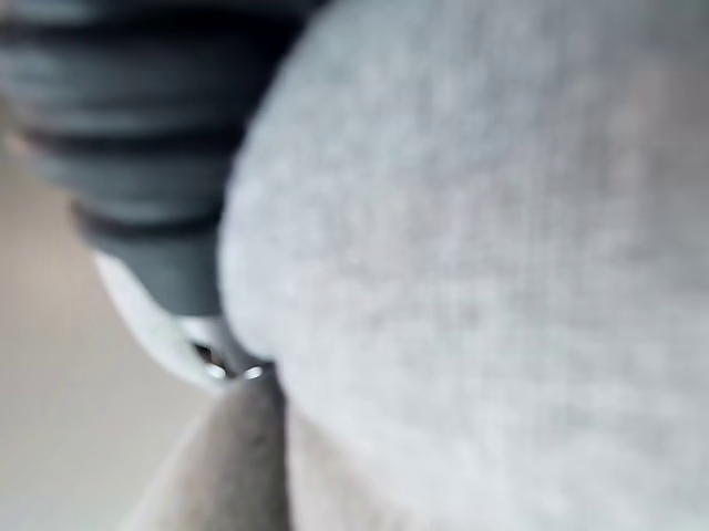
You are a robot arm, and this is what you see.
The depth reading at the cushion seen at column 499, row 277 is 6.5 cm.
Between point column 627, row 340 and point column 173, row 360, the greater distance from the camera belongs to point column 173, row 360.
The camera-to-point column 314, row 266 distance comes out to 8.6 cm.
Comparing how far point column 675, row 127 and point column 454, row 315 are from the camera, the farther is point column 454, row 315.
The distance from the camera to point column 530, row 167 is 5.8 cm.
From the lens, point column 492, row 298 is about 6.8 cm away.
